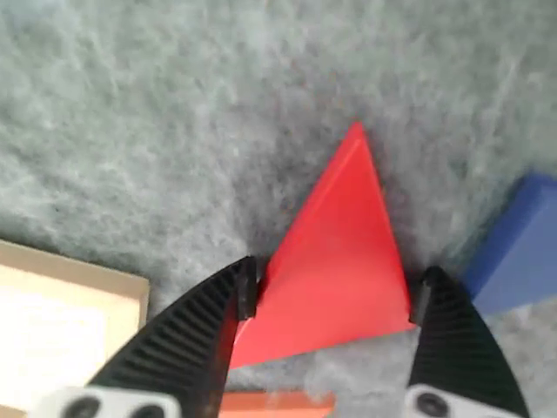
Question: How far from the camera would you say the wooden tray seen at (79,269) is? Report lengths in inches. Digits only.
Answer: 4.6

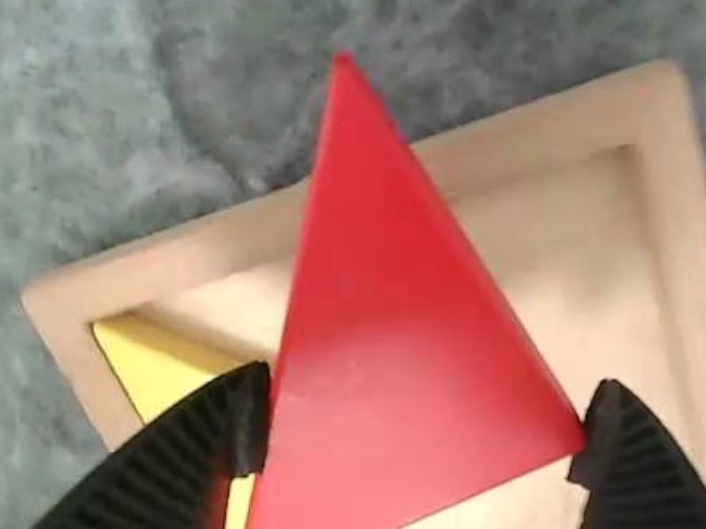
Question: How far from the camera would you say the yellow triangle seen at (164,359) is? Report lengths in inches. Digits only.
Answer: 5.5

